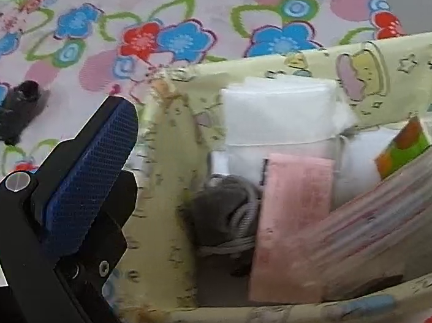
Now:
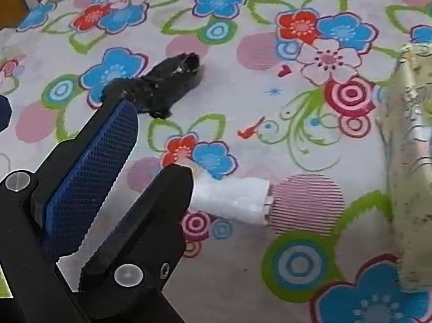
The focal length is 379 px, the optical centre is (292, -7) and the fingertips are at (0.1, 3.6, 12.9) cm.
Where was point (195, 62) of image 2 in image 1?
[33, 90]
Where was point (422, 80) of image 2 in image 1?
[194, 106]
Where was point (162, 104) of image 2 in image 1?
[9, 132]
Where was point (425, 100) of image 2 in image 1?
[200, 128]
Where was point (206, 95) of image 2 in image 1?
[47, 120]
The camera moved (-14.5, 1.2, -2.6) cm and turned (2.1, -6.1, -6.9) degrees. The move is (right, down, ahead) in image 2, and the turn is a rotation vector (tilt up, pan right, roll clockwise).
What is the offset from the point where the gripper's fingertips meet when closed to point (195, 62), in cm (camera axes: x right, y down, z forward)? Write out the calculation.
Same point in image 1: (33, 90)
Lens distortion: too large to triangulate
Depth ≈ 36.1 cm
Right of the camera ≈ -9.5 cm
Down from the camera ≈ 6.8 cm
Offset = (right, down, depth) - fingertips = (-9.5, 6.8, 36.1) - (0.1, 3.6, 12.9) = (-9.6, 3.2, 23.2) cm
Is that point where the fingertips would close? no
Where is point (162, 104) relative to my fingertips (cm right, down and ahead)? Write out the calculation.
Same point in image 1: (9, 132)
Lens distortion: too large to triangulate
Depth ≈ 33.4 cm
Right of the camera ≈ -12.4 cm
Down from the camera ≈ 10.6 cm
Offset = (right, down, depth) - fingertips = (-12.4, 10.6, 33.4) - (0.1, 3.6, 12.9) = (-12.5, 7.0, 20.5) cm
Is that point where the fingertips would close? no
